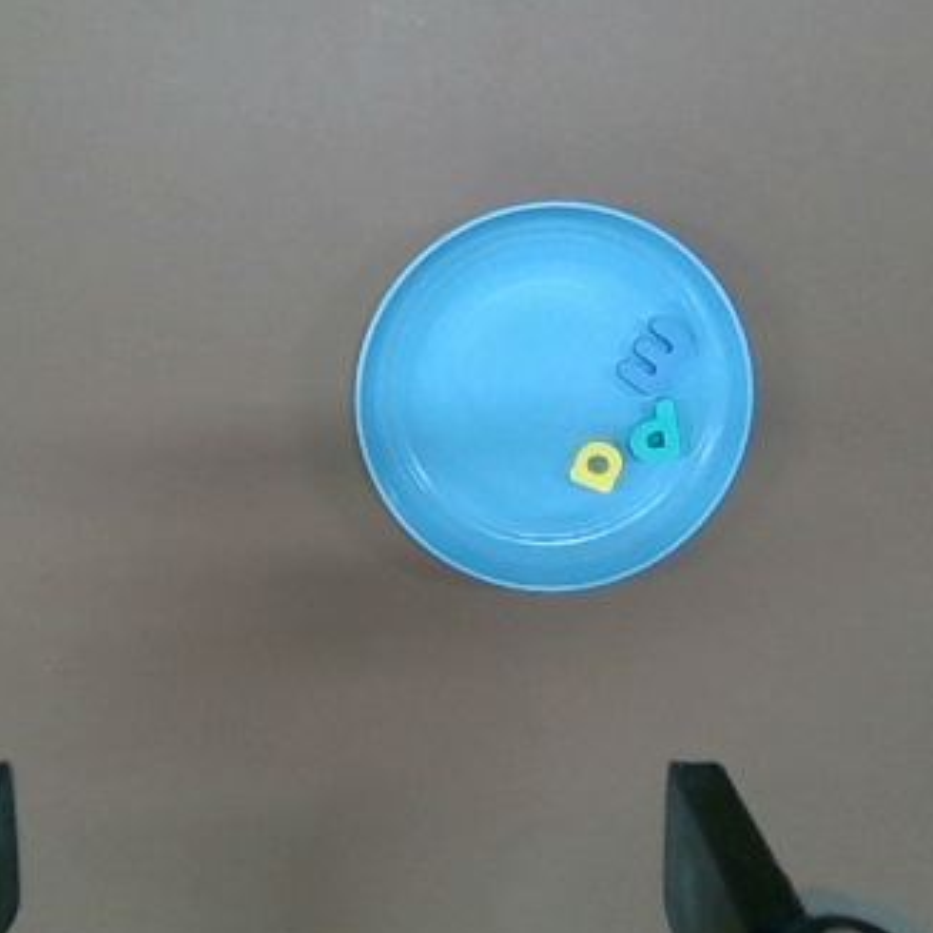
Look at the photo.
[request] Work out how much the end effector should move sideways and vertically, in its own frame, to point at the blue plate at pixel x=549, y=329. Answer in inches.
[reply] 3.1 inches to the right / 1.9 inches up
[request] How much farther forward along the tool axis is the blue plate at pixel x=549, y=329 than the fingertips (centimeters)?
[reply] About 40.2 centimeters
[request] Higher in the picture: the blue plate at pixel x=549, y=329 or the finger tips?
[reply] The blue plate at pixel x=549, y=329
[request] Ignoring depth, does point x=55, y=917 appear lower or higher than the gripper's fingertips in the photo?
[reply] Lower
